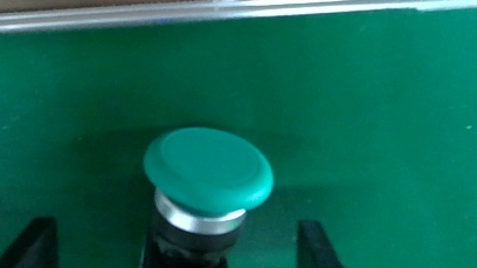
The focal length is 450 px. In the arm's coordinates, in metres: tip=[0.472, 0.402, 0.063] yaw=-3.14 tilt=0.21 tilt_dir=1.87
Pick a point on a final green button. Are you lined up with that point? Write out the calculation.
Final green button: at (207, 174)
Where the gripper would land: (181, 235)
Error right in the image ≈ 0.008 m
Error up in the image ≈ 0.037 m
Image right, in the arm's axes = (cos(yaw), sin(yaw)) = (cos(-3.14), sin(-3.14)) = (-1.000, -0.002)
Image up, in the arm's axes = (-sin(yaw), cos(yaw)) = (0.002, -1.000)
Move = error right × image right + error up × image up = 0.008 × (-1.000, -0.002) + 0.037 × (0.002, -1.000) = (-0.008, -0.037) m
Target = tip + move = (0.472, 0.402) + (-0.008, -0.037) = (0.464, 0.365) m
Length of the move = √((-0.008)² + (-0.037)²) = 0.038 m
Lined up (within 0.02 m)? 0.038 ≥ 0.02, so no
